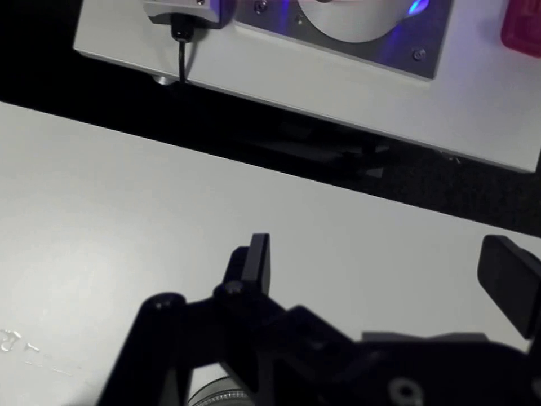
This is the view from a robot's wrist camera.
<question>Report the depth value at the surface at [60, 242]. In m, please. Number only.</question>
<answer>0.503</answer>
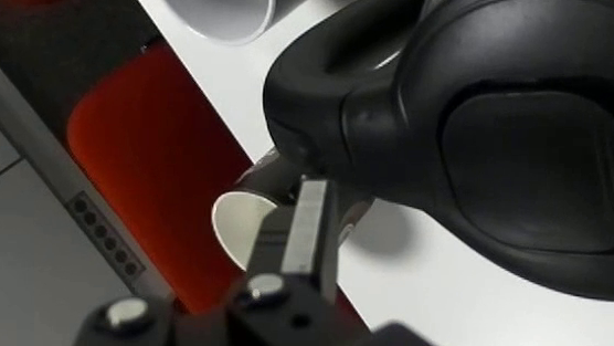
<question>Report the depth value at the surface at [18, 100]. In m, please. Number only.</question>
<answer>2.186</answer>
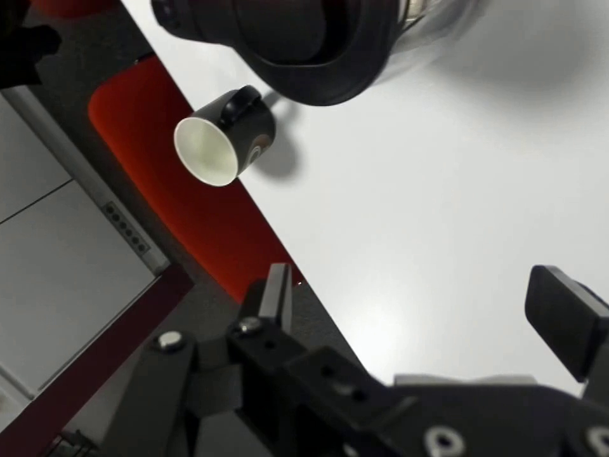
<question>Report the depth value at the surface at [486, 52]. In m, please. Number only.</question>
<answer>0.390</answer>
